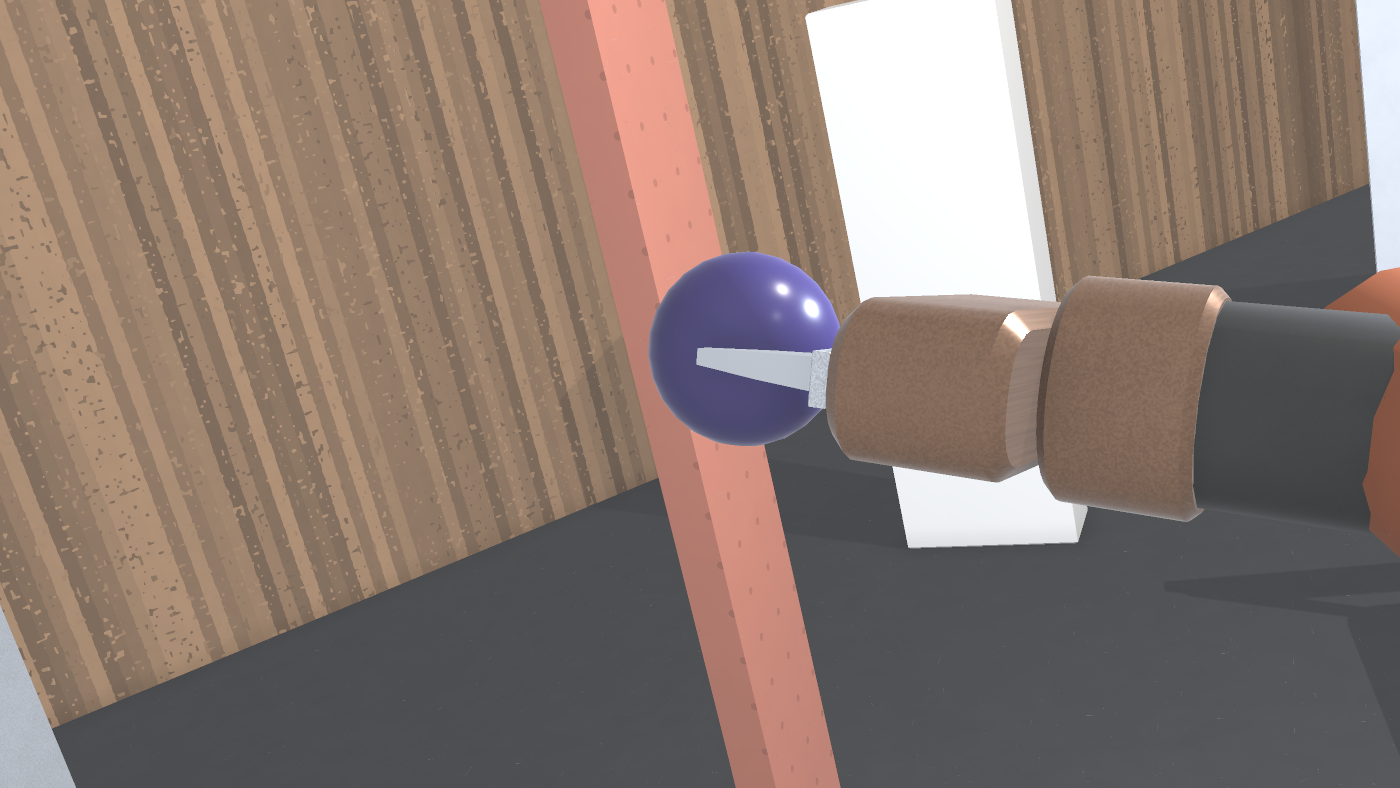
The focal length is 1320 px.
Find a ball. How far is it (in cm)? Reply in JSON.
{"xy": [738, 319], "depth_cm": 42.3}
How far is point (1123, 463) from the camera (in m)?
0.365
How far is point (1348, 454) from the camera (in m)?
0.338
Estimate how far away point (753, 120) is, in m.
3.101
